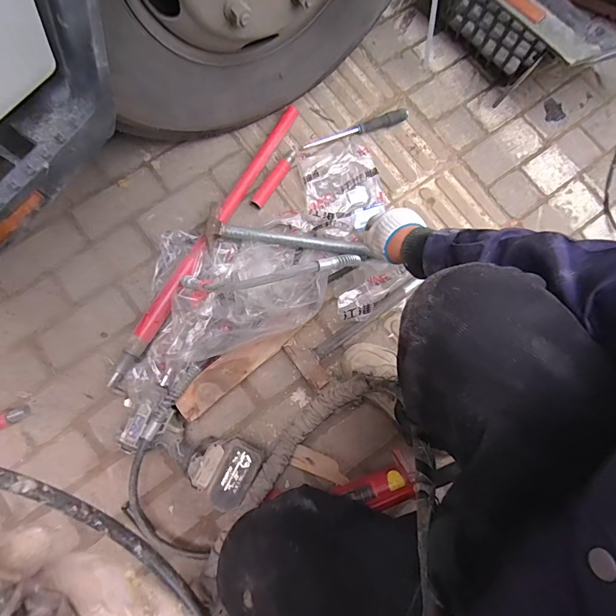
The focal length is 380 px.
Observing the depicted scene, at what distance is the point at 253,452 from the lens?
680 millimetres

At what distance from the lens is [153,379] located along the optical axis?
750 mm

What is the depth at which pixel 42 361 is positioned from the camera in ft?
2.51

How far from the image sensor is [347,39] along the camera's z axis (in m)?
0.80

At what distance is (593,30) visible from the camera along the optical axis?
894 millimetres

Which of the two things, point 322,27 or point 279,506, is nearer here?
point 279,506

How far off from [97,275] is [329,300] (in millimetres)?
491

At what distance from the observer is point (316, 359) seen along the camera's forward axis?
29.57 inches

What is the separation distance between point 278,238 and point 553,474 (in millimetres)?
614

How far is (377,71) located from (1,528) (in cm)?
125.6

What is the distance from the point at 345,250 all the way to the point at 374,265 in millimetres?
67

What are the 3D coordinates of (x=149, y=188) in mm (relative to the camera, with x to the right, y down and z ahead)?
(-352, -265, 845)

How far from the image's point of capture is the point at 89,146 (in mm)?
413

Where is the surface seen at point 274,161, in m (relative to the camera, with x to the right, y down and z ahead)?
(-0.077, -0.335, 0.869)

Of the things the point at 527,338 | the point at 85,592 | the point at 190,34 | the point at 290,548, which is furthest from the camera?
the point at 190,34

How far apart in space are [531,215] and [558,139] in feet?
0.70

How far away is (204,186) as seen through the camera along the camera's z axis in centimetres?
83.7

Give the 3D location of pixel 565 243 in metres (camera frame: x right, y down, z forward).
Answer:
(0.244, -0.061, 0.361)

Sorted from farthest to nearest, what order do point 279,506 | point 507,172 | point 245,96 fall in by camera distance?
1. point 507,172
2. point 245,96
3. point 279,506

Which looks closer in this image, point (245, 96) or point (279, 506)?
point (279, 506)

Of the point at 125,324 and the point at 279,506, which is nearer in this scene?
the point at 279,506

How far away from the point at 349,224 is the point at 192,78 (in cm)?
38.6

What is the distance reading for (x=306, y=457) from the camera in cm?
73.7
